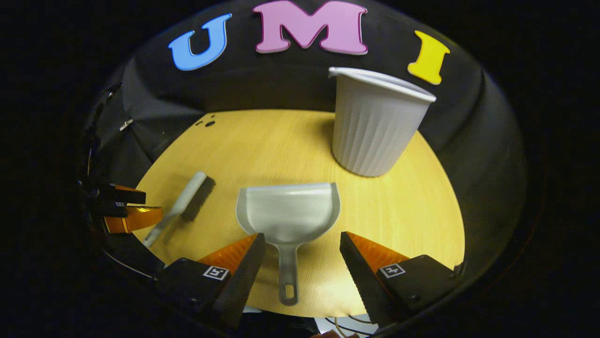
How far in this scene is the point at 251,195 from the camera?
29.3 cm

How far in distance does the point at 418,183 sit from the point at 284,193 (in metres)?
0.37

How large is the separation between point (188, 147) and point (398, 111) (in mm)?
663

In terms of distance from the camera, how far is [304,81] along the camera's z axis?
474 mm

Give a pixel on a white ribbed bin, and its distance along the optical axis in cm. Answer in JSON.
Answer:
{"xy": [373, 126], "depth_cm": 24.2}

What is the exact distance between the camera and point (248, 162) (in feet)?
1.29

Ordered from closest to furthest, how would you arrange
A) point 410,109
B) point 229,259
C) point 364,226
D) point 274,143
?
point 229,259 → point 410,109 → point 364,226 → point 274,143

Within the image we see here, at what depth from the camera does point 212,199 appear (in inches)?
12.15

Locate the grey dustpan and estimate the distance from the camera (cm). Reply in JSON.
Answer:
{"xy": [288, 213], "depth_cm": 27.4}

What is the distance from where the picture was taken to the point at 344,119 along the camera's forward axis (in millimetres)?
284

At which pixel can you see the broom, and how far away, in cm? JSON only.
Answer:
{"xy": [180, 205], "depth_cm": 22.0}

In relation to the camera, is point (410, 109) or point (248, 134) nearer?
point (410, 109)

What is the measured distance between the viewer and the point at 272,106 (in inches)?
24.10

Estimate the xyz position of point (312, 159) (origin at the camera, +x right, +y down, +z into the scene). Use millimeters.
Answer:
(31, -40, 397)

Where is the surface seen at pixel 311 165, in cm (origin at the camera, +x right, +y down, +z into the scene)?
(2.6, -2.0, 38.1)

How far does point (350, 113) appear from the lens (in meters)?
0.26

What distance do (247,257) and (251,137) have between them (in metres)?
0.46

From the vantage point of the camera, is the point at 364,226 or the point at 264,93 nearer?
the point at 364,226

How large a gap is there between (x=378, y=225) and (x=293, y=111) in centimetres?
59.7

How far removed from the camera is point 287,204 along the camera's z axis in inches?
11.22
